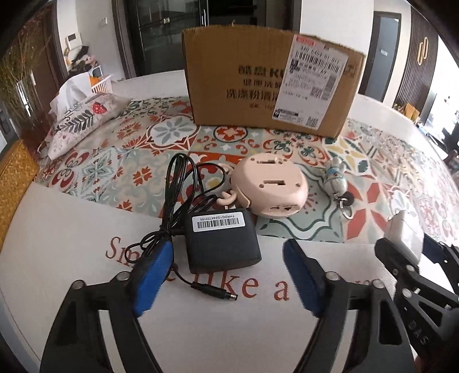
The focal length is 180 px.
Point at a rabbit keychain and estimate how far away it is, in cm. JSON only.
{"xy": [335, 183], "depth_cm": 15.6}
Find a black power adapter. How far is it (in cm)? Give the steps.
Pixel: (222, 241)
Endpoints: (186, 244), (256, 236)
Size in the image = sqrt((256 - 186)^2 + (244 - 236)^2) = 70 px
Physical size: about 5.0 cm
Distance from the camera = focal length * physical size / size in the image = 180 * 5.0 / 70 = 12.9 cm
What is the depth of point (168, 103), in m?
0.326
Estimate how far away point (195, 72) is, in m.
0.183
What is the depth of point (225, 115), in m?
0.235
